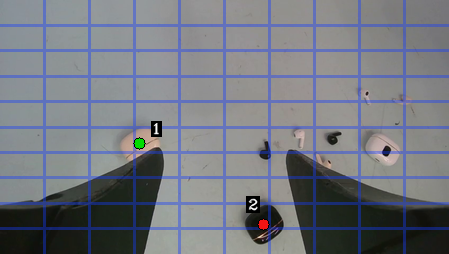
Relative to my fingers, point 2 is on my right.
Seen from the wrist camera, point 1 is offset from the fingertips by 12.5 cm to the left.
